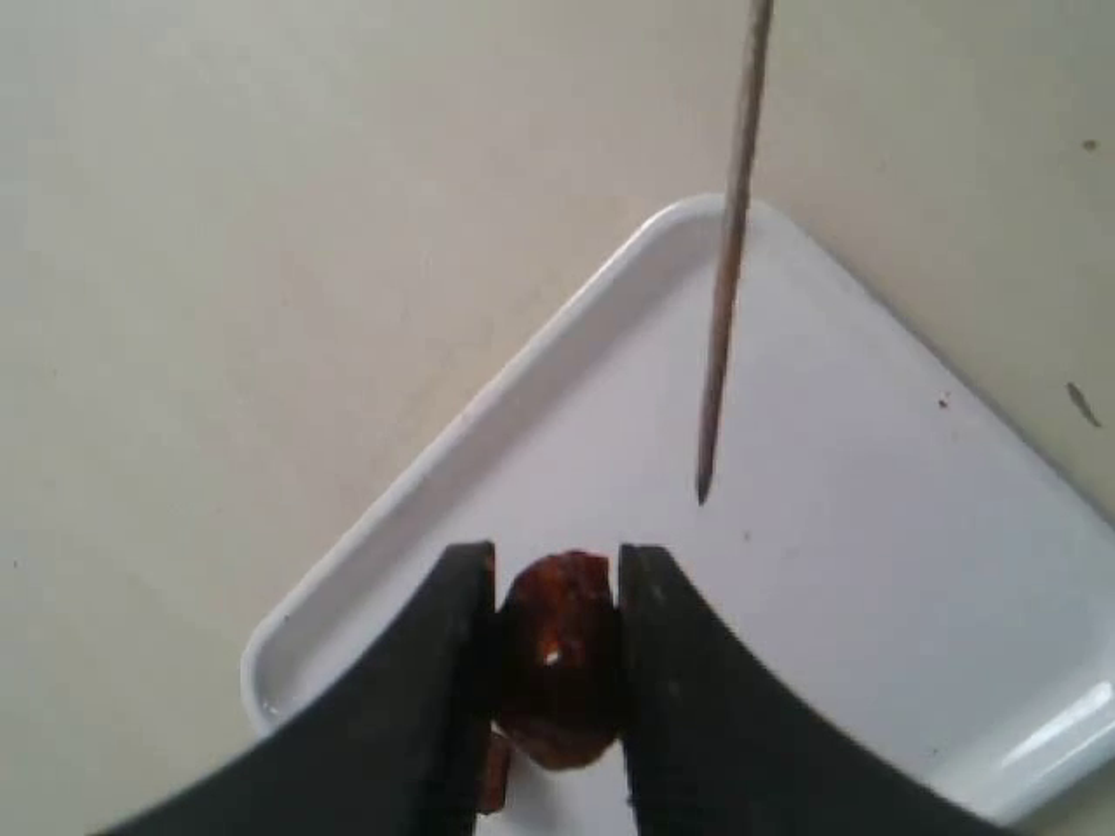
To tow the white tray at [892, 549] further from the centre of the photo, which side of it should the rope be tied to, left or right? Return JSON.
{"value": "right"}
Which direction, left or right, would a camera pan that heads away from the white tray at [892, 549]? Return JSON.
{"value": "left"}
